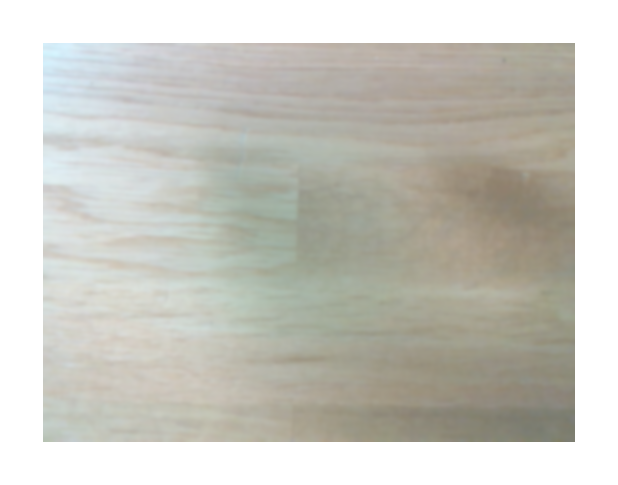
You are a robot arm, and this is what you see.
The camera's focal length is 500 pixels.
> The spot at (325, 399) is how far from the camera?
0.208m
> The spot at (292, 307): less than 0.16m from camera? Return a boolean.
false
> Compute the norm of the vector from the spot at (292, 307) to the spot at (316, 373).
0.029m
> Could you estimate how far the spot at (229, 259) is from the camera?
0.208m
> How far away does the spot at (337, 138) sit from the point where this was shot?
0.210m
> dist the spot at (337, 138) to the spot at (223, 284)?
0.077m
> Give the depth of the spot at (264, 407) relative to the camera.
0.207m
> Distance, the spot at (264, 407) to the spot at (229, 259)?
0.062m
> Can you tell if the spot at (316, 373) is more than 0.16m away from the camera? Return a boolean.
true
